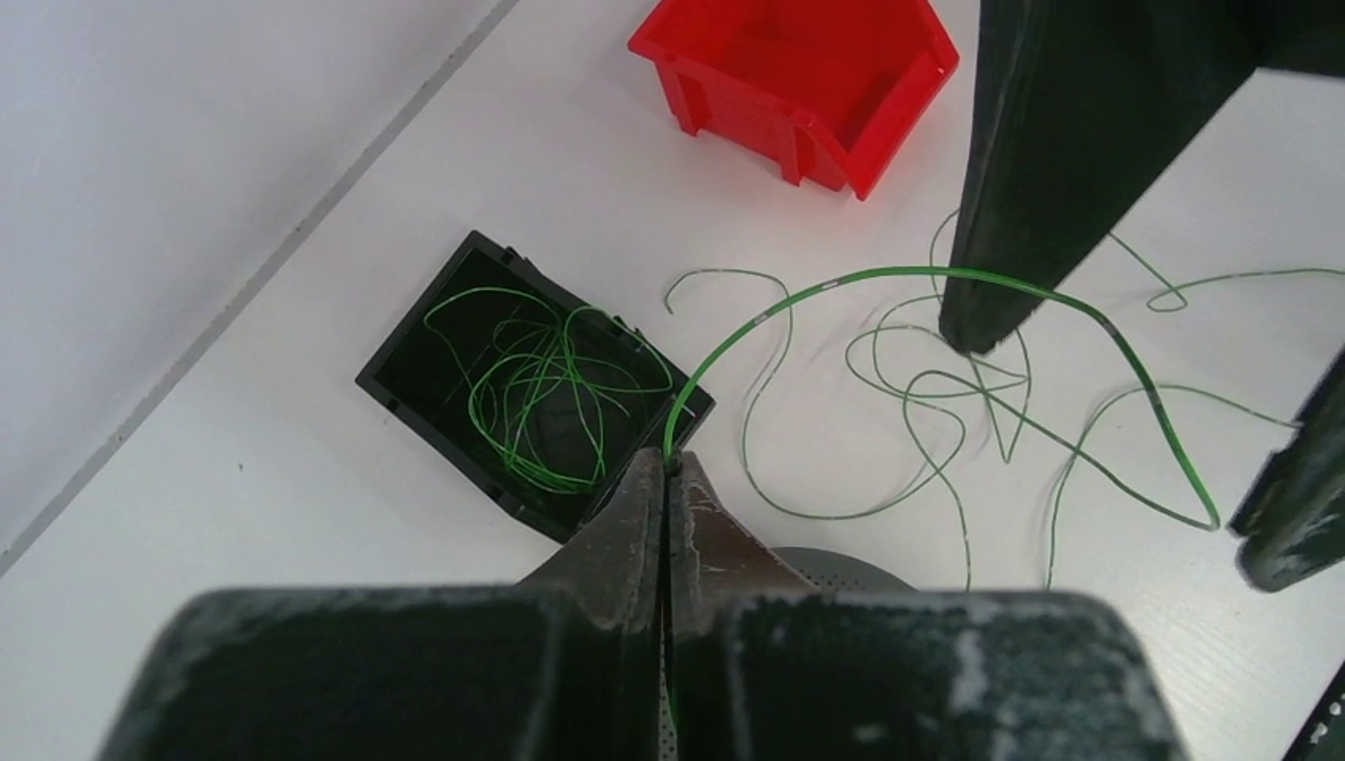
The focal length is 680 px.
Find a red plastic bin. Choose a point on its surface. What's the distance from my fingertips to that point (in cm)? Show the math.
Where the fingertips would meet: pixel (668, 464), depth ≈ 14.9 cm
Red plastic bin: pixel (809, 78), depth ≈ 50.3 cm
Forward = object depth − fingertip depth = 50.3 − 14.9 = 35.4 cm
Right of the fingertips ≈ 10.1 cm
Down from the fingertips ≈ -24.4 cm
Distance = √(forward² + right² + down²) = √(35.4² + 10.1² + (-24.4)²) = 44.2 cm
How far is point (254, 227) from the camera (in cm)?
55.2
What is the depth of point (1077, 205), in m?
0.129
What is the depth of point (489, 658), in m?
0.031
